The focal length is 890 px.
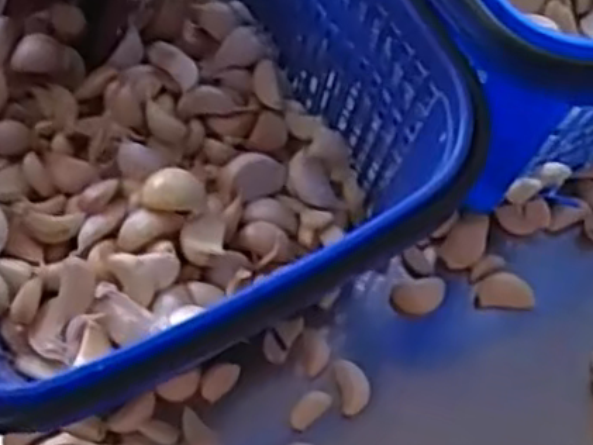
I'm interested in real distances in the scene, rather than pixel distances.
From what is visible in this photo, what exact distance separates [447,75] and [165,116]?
0.553ft

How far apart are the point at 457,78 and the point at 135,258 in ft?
0.539

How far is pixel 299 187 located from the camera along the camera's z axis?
45.4 centimetres

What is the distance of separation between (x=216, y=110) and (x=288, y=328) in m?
0.122

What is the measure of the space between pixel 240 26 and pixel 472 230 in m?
0.172

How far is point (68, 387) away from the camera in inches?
11.71

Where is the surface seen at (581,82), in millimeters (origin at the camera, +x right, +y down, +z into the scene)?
(113, -56, 356)

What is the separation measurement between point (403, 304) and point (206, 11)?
19.3 centimetres

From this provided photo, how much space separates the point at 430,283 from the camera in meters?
0.489

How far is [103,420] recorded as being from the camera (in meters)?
0.453

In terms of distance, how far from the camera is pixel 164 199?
0.417 m

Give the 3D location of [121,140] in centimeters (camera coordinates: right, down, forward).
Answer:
(-8.7, -4.1, 44.1)

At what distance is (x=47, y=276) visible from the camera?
40.5 cm

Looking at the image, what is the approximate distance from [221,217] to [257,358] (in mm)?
84

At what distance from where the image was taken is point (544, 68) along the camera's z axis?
1.140 ft

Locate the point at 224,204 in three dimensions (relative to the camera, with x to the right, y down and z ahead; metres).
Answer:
(-0.036, -0.009, 0.439)

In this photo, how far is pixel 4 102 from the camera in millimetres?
447

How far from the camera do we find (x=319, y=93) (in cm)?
46.5
